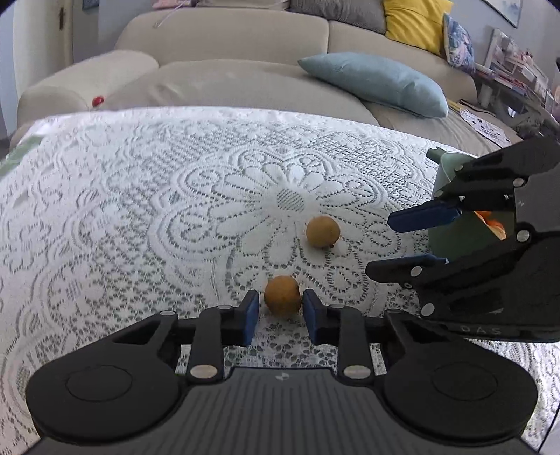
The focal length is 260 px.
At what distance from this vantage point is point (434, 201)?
152 millimetres

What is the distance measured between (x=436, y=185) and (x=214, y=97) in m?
0.459

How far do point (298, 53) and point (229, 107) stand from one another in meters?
0.764

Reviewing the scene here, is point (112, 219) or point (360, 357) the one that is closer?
point (360, 357)

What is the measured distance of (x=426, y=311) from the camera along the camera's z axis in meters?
0.106

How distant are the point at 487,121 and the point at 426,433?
53.89 inches

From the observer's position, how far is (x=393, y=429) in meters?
0.039

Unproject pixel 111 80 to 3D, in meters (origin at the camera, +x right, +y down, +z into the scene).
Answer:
(-0.514, -0.462, 0.562)

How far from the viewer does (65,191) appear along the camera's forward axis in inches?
8.61

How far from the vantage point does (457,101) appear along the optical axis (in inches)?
43.50

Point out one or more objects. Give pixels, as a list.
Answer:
- white lace cloth (140, 210)

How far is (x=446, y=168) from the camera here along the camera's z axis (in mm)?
207

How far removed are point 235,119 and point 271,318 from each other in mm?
340

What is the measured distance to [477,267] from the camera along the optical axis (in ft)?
0.303

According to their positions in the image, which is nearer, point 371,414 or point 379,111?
point 371,414

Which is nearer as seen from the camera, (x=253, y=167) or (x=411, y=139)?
(x=253, y=167)

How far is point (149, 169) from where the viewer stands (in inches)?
10.40

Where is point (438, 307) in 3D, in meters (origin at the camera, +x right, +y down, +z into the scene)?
(0.072, 0.034, 0.101)
